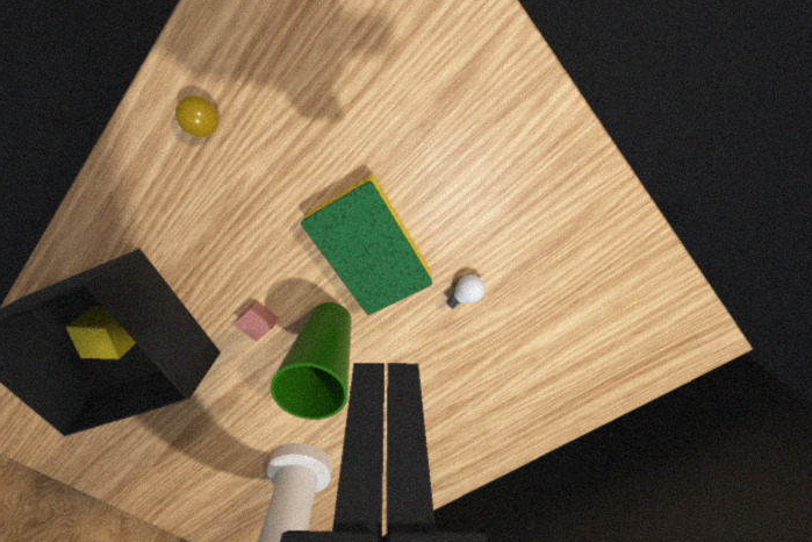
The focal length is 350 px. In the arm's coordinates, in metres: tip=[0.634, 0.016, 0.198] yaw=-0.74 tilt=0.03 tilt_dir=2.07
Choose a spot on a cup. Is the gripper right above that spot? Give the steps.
Cup: pixel (320, 351)
Going straight down, the gripper lands at: (394, 203)
Gap right in the picture: about -0.061 m
Gap up in the picture: about -0.104 m
Picture right, in the arm's axes = (cos(yaw), sin(yaw)) = (cos(-0.74), sin(-0.74)) = (0.738, -0.674)
Picture up, in the arm's axes = (-sin(yaw), cos(yaw)) = (0.674, 0.738)
Move = gap right * picture right + gap up * picture up = -0.061 * (0.738, -0.674) + (-0.104) * (0.674, 0.738) = (-0.115, -0.036) m
New position = tip + move = (0.634, 0.016) + (-0.115, -0.036) = (0.519, -0.020) m
Distance to move = sqrt((-0.115)^2 + (-0.036)^2) = 0.121 m
Lined up (within 0.02 m)? 0.121 >= 0.02, so no
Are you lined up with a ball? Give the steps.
Ball: pixel (196, 116)
Going straight down, the gripper lands at: (394, 203)
Gap right in the picture: about -0.154 m
Gap up in the picture: about 0.074 m
Picture right, in the arm's axes = (cos(yaw), sin(yaw)) = (cos(-0.74), sin(-0.74)) = (0.738, -0.674)
Picture up, in the arm's axes = (-sin(yaw), cos(yaw)) = (0.674, 0.738)
Move = gap right * picture right + gap up * picture up = -0.154 * (0.738, -0.674) + 0.074 * (0.674, 0.738) = (-0.064, 0.158) m
New position = tip + move = (0.634, 0.016) + (-0.064, 0.158) = (0.570, 0.174) m
Distance to move = sqrt((-0.064)^2 + 0.158^2) = 0.170 m
Lined up (within 0.02 m)? 0.170 >= 0.02, so no
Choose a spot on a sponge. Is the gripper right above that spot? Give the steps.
Sponge: pixel (368, 245)
Going straight down, the gripper lands at: (394, 203)
Gap right in the picture: about -0.023 m
Gap up in the picture: about -0.032 m
Picture right, in the arm's axes = (cos(yaw), sin(yaw)) = (cos(-0.74), sin(-0.74)) = (0.738, -0.674)
Picture up, in the arm's axes = (-sin(yaw), cos(yaw)) = (0.674, 0.738)
Move = gap right * picture right + gap up * picture up = -0.023 * (0.738, -0.674) + (-0.032) * (0.674, 0.738) = (-0.039, -0.008) m
New position = tip + move = (0.634, 0.016) + (-0.039, -0.008) = (0.595, 0.008) m
Distance to move = sqrt((-0.039)^2 + (-0.008)^2) = 0.040 m
Lined up (within 0.02 m)? 0.040 >= 0.02, so no
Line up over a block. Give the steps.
Block: pixel (256, 321)
Going straight down, the gripper lands at: (394, 203)
Gap right in the picture: about -0.144 m
Gap up in the picture: about -0.127 m
Picture right, in the arm's axes = (cos(yaw), sin(yaw)) = (cos(-0.74), sin(-0.74)) = (0.738, -0.674)
Picture up, in the arm's axes = (-sin(yaw), cos(yaw)) = (0.674, 0.738)
Move = gap right * picture right + gap up * picture up = -0.144 * (0.738, -0.674) + (-0.127) * (0.674, 0.738) = (-0.192, 0.003) m
New position = tip + move = (0.634, 0.016) + (-0.192, 0.003) = (0.442, 0.019) m
Distance to move = sqrt((-0.192)^2 + 0.003^2) = 0.192 m
Lined up to begin with (within 0.02 m)? 0.192 >= 0.02, so no
